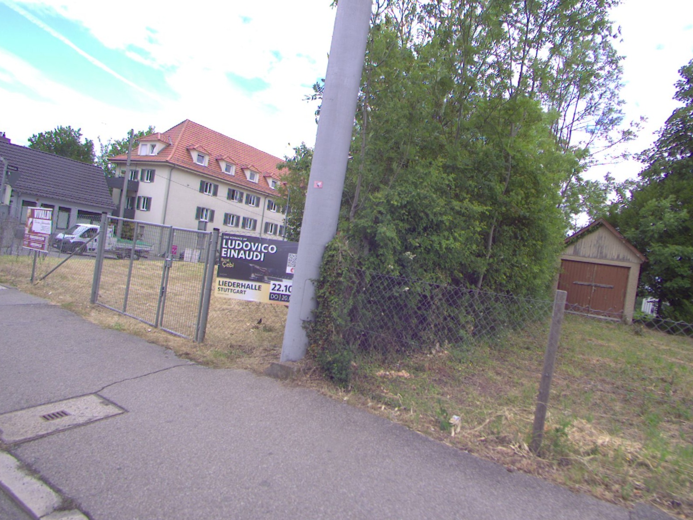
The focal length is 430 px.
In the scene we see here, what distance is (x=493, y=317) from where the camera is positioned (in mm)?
7789

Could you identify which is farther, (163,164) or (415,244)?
(163,164)

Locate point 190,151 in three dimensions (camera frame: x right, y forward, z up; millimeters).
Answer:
(-16849, 47853, 11259)

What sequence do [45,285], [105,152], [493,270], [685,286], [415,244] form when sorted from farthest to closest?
1. [105,152]
2. [685,286]
3. [45,285]
4. [493,270]
5. [415,244]

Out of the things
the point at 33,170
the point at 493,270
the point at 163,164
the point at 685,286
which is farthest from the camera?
the point at 163,164

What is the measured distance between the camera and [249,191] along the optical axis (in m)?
53.9

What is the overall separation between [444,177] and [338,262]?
2.32 metres

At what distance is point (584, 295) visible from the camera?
16.5m

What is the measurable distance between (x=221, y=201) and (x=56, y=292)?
43.2 meters

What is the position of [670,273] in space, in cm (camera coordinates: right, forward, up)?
(1181, 1490, -46)

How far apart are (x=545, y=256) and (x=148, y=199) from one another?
147 ft

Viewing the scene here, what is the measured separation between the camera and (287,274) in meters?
5.78

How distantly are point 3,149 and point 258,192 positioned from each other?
24.6 metres

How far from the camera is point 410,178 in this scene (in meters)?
5.43

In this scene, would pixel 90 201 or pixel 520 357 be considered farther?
pixel 90 201

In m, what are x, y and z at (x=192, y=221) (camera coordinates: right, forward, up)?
(-16.72, 47.64, 4.00)

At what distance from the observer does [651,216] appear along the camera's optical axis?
1556 centimetres

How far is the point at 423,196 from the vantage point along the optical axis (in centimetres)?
519

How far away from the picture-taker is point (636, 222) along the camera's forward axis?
15938 millimetres

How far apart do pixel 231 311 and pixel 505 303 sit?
5714 mm

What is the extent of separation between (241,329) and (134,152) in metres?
49.6

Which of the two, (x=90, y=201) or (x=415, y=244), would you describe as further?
(x=90, y=201)

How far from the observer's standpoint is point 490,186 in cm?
661
